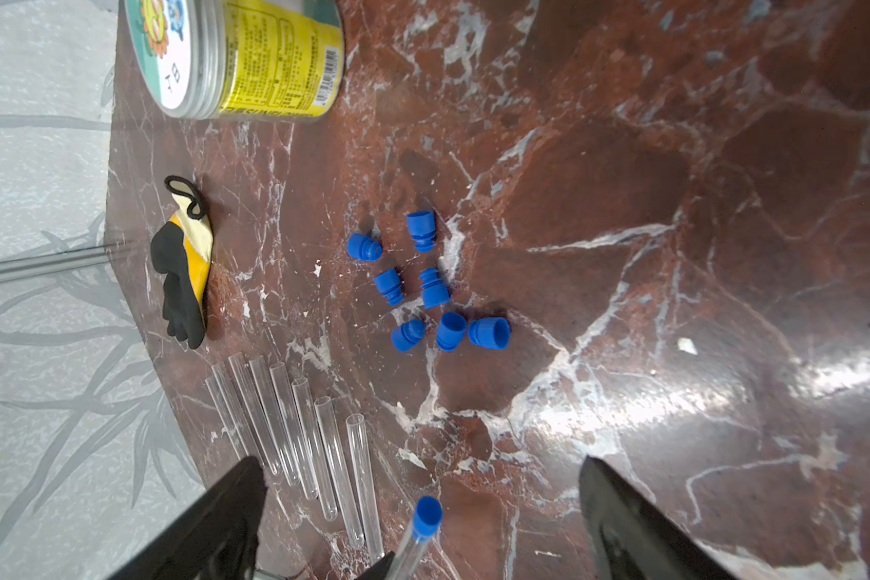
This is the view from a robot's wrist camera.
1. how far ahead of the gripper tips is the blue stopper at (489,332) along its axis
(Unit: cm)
Approx. 8.6 cm
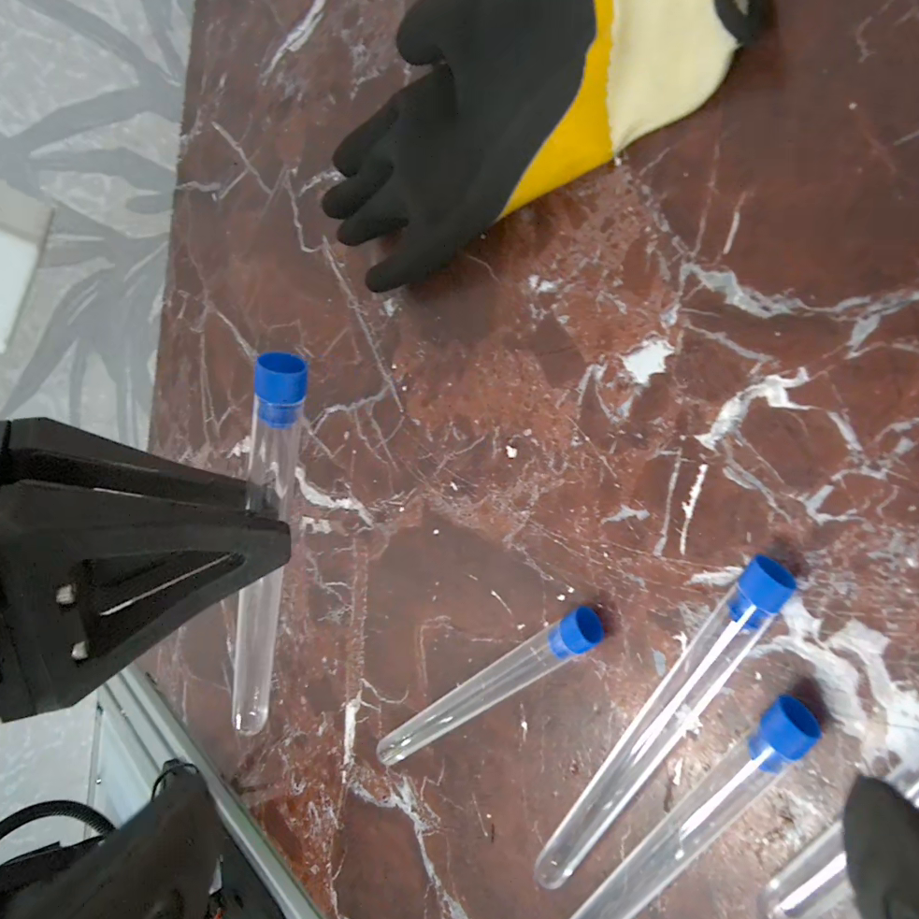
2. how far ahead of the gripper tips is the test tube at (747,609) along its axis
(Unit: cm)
Approx. 9.7 cm
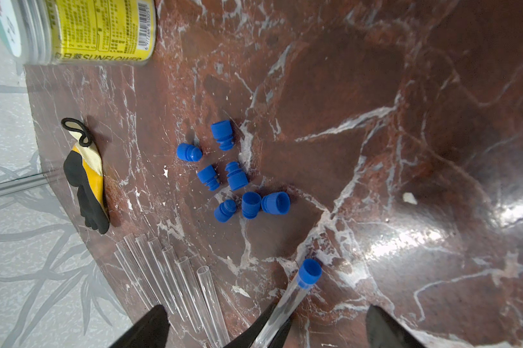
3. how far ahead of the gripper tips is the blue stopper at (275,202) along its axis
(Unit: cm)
Approx. 7.3 cm
